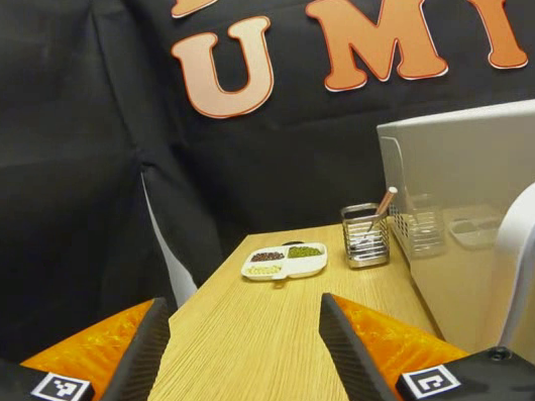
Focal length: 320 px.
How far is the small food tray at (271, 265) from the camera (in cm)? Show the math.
True size ≈ 16.5 cm
Opposite edges: (241, 267), (328, 256)
Apparent size = sqrt((328 - 241)^2 + (267 - 256)^2) = 88 px
Depth = focal length * true size / apparent size = 320 * 16.5 / 88 = 60.0 cm
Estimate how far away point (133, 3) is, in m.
0.995
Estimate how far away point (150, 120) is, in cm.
103.0
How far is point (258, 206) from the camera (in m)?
0.978
